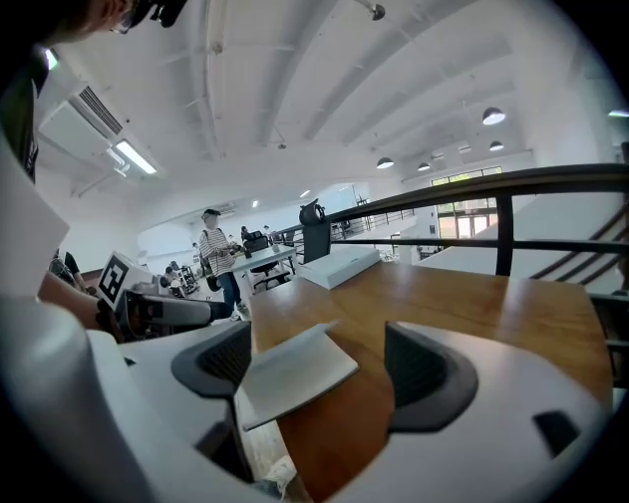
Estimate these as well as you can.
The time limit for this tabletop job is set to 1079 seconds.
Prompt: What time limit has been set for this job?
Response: The time limit is set to 1079 seconds.

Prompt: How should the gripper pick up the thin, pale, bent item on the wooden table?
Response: Close the jaws gently on one of its edges and lift slowly, so it doesn't crease or slip.

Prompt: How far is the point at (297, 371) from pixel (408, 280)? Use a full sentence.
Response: Measured in 3D, the distance from the point at (297, 371) to pixel (408, 280) is 1.4 feet.

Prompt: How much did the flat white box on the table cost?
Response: The photo doesn't show a price for the box, so I can't tell what it cost.

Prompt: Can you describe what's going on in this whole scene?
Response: A gripper with two dark jaws is held over a wooden table that has a thin pale item and a flat white box on it. Behind it is a bright, white-walled room with a high ceiling, hanging lamps and a black railing. A person in a striped top and a dark cap stands near a desk in the background.

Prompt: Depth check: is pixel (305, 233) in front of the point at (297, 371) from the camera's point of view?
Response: nope

